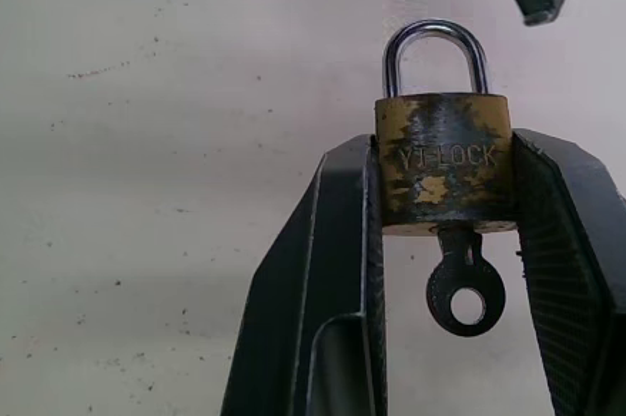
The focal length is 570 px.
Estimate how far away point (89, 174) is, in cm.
12.8
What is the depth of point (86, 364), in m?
0.113
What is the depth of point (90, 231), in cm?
12.4
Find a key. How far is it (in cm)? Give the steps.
Position in the image: (464, 288)
Edge pixels: (428, 282), (502, 282)
Size in pixels = 502 - 428 = 74 px
Physical size ≈ 1.2 cm
Distance from the camera = focal length · physical size / size in pixels = 570 · 1.2 / 74 = 9.2 cm
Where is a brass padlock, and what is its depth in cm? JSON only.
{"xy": [447, 163], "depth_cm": 9.2}
